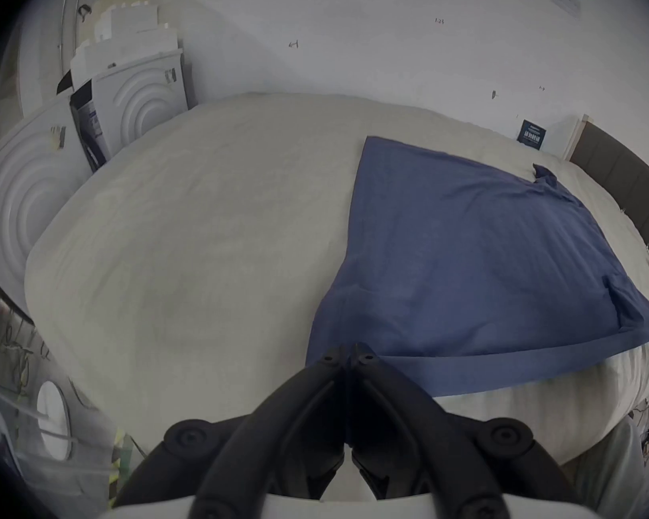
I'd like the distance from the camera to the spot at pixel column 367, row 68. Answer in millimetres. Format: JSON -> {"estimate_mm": 771}
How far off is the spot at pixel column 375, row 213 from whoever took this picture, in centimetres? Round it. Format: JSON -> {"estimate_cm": 27}
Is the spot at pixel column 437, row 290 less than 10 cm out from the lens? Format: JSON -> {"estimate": false}
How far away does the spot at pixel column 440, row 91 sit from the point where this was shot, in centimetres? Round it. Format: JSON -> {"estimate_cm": 76}
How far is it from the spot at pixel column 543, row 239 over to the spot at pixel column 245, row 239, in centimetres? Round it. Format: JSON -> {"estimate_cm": 43}
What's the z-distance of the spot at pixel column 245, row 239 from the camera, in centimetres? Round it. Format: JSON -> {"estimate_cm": 25}
